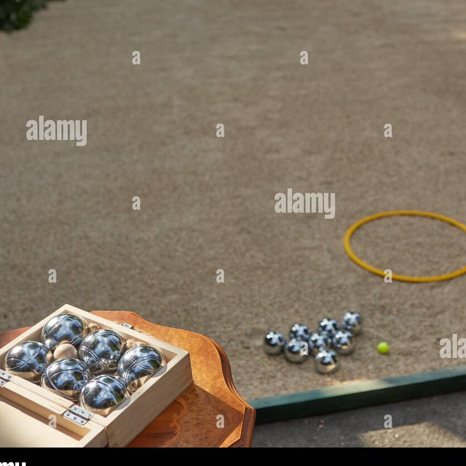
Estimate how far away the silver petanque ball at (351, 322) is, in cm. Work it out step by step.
Endpoints: (354, 312), (354, 335)
True size ≈ 10.4 cm
Size in pixels = 335 - 312 = 23 px
Focal length ≈ 700 px
Distance = focal length * true size / size in pixels = 700 * 10.4 / 23 = 316.5 cm
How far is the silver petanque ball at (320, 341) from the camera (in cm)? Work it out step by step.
Endpoints: (312, 332), (319, 351)
True size ≈ 8.4 cm
Size in pixels = sqrt((319 - 312)^2 + (351 - 332)^2) = 20 px
Distance = focal length * true size / size in pixels = 700 * 8.4 / 20 = 294.0 cm
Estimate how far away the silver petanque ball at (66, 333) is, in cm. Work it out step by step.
Endpoints: (41, 331), (85, 331)
True size ≈ 12.3 cm
Size in pixels = 85 - 41 = 44 px
Distance = focal length * true size / size in pixels = 700 * 12.3 / 44 = 195.7 cm
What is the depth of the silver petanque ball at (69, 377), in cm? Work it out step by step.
Endpoints: (48, 365), (83, 387)
True size ≈ 10.4 cm
Size in pixels = sqrt((83 - 48)^2 + (387 - 365)^2) = 41 px
Distance = focal length * true size / size in pixels = 700 * 10.4 / 41 = 177.6 cm
